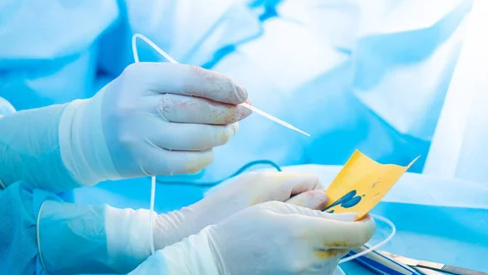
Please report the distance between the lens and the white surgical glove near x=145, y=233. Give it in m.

Roughly 0.704 m from the viewpoint.

